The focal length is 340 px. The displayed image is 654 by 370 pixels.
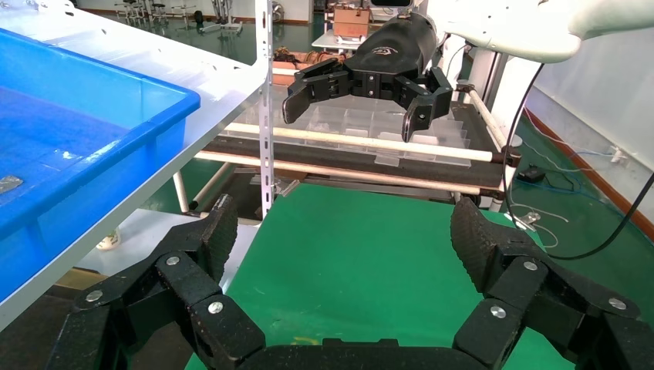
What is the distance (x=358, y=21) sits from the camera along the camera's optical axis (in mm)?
2768

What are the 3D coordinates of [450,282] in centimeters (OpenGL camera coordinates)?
(22.3, -16.9, -60.6)

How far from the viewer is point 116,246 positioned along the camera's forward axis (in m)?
0.791

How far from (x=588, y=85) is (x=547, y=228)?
1.369m

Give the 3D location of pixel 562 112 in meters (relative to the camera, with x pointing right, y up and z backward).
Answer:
(2.015, 0.662, -2.855)

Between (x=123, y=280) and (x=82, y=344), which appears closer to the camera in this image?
(x=82, y=344)

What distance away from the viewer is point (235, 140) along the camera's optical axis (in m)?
1.177

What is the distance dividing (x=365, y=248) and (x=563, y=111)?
3035 mm

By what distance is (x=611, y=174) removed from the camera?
2.318 metres

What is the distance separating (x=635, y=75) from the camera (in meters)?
2.205

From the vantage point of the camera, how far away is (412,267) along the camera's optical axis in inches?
24.85

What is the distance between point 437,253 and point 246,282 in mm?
369

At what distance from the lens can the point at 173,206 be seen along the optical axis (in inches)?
70.18

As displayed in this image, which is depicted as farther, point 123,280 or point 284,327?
point 284,327

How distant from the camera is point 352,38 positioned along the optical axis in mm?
2845

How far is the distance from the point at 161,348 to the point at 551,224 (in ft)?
7.477

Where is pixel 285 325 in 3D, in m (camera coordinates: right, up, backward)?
(-0.065, -0.211, -0.517)

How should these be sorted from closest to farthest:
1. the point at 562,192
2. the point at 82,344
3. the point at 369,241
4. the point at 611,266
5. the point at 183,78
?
the point at 82,344 < the point at 183,78 < the point at 369,241 < the point at 611,266 < the point at 562,192

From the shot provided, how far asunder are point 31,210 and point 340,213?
0.591m

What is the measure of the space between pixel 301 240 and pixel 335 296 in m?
0.148

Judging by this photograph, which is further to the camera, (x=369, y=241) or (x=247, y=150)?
(x=247, y=150)

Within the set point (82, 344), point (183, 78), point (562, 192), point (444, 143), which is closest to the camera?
point (82, 344)

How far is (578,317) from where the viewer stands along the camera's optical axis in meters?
0.095
